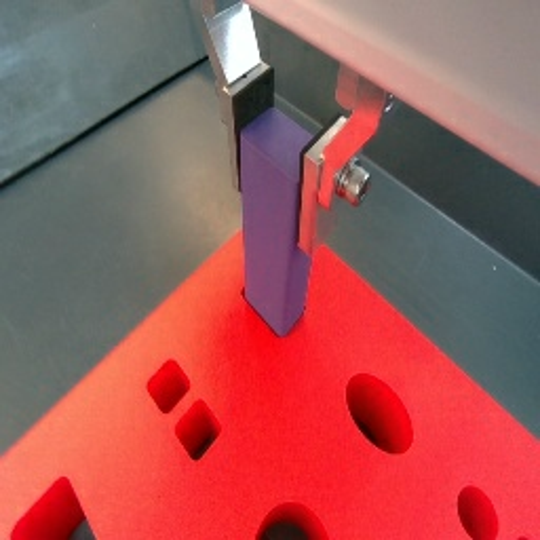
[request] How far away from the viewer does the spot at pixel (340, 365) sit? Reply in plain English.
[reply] Looking through the camera, the spot at pixel (340, 365) is about 18.3 cm away.
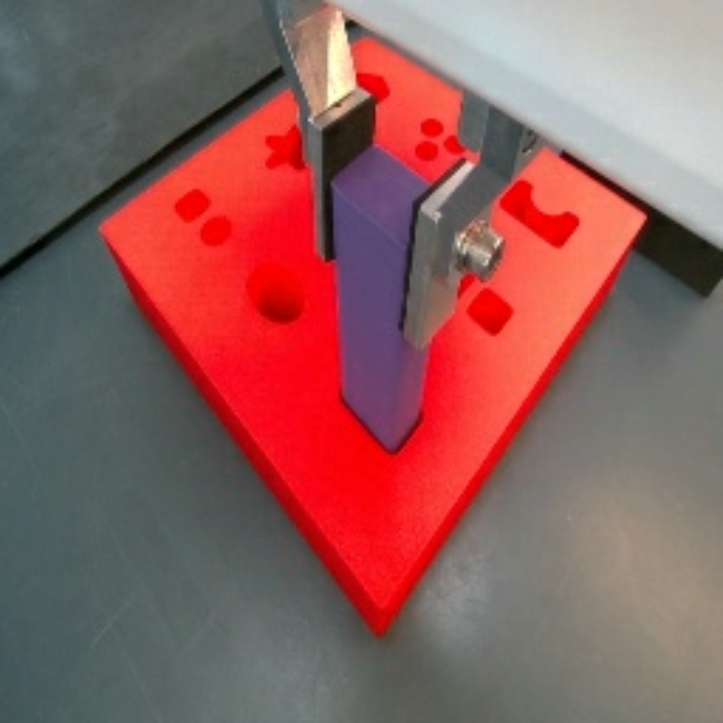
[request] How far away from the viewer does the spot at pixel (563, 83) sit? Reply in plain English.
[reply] Looking through the camera, the spot at pixel (563, 83) is about 6.2 cm away.
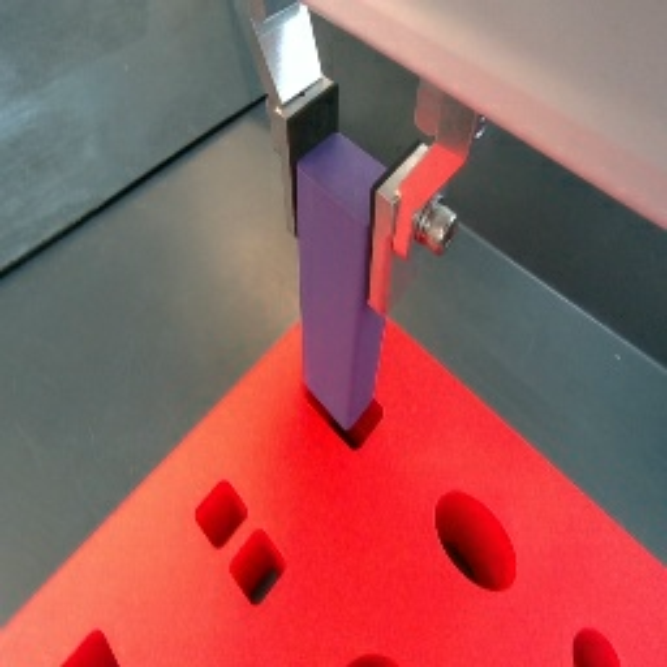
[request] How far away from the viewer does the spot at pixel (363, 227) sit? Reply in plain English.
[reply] Looking through the camera, the spot at pixel (363, 227) is about 12.3 cm away.
